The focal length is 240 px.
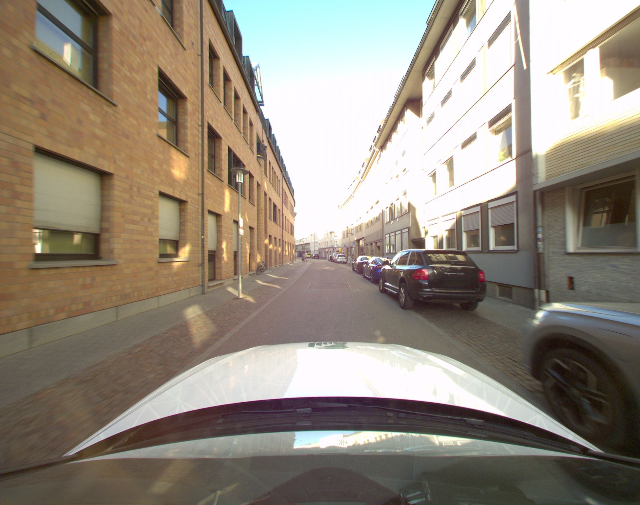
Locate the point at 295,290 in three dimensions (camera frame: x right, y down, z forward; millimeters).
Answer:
(-1220, 1638, 10016)

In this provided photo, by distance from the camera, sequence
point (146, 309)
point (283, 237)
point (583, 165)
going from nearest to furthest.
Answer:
point (583, 165)
point (146, 309)
point (283, 237)

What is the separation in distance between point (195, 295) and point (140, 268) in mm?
2905

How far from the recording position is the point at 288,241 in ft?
127

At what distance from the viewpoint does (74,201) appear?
5.09m

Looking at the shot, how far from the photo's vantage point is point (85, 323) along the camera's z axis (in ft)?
16.4

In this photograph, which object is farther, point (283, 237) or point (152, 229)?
point (283, 237)

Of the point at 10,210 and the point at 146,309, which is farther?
the point at 146,309

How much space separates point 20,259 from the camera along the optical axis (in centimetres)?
397

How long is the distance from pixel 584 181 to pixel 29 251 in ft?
35.4

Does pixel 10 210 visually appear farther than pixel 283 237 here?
No

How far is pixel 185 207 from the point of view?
8742mm

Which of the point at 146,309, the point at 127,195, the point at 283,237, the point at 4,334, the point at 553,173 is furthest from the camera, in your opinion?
the point at 283,237

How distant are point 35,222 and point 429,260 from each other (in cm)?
774

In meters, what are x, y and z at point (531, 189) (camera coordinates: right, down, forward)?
(5.18, -1.51, 5.99)

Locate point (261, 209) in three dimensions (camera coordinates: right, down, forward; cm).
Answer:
(-537, -348, 2027)

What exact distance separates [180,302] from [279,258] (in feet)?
76.5

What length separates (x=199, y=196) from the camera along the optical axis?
956 cm

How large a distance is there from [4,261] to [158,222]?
351 centimetres

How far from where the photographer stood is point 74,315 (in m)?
4.79

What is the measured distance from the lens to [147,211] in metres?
6.72

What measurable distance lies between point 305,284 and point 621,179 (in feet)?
34.2

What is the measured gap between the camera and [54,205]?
15.4 ft
